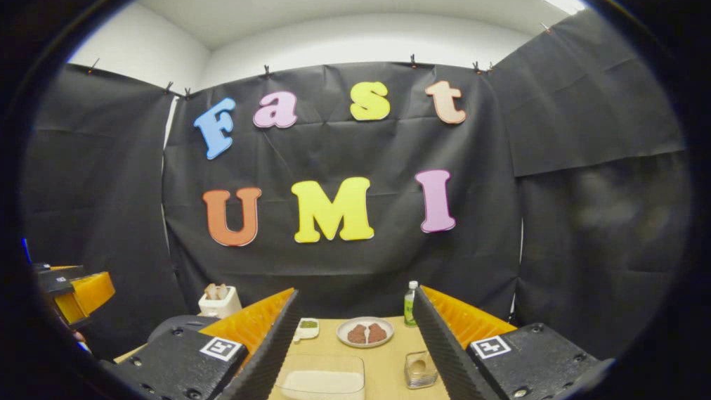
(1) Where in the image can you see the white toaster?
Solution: [219, 301]
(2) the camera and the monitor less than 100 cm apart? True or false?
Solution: I don't see any monitor in this image.
